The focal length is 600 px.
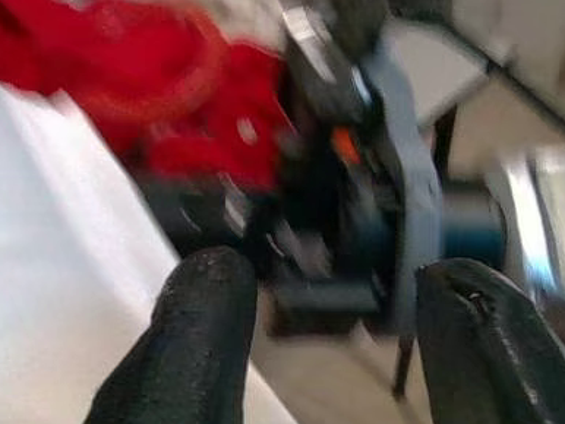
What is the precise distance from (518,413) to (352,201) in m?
0.130

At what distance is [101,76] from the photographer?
421 millimetres

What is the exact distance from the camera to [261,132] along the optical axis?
0.416m

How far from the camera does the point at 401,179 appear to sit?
0.595 feet

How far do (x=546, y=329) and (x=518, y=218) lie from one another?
4.49 inches

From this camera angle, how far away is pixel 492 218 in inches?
7.27

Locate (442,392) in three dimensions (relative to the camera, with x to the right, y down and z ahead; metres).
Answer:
(0.023, 0.026, 0.085)

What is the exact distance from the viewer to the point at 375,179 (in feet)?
0.625

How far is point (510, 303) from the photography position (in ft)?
0.253

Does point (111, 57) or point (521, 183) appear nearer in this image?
point (521, 183)

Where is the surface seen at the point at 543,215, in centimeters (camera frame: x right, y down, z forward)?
(7.9, 0.1, 18.1)

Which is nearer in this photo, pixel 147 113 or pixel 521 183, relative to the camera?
pixel 521 183

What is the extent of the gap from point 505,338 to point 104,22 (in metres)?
0.504

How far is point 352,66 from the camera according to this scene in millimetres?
189

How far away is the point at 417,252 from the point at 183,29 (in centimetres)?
43.4

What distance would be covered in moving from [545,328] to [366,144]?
126 mm

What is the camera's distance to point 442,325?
0.086 metres

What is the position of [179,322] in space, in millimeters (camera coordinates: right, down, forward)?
(-13, 14, 75)

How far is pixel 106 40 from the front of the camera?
1.523ft

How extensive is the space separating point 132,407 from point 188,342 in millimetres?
10
